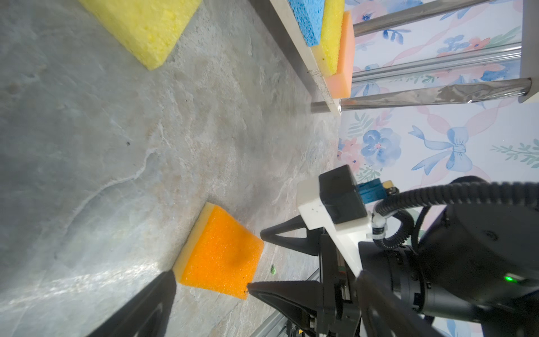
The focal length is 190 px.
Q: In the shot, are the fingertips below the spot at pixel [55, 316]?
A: no
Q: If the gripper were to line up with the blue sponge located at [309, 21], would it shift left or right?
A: right
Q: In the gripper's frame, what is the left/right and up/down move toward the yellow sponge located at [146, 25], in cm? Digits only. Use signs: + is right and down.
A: [-7.7, -11.4]
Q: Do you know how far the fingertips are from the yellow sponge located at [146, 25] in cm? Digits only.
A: 16.6
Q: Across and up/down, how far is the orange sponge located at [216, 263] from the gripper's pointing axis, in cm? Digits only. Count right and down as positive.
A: [-4.8, 7.6]
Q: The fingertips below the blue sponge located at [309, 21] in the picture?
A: yes
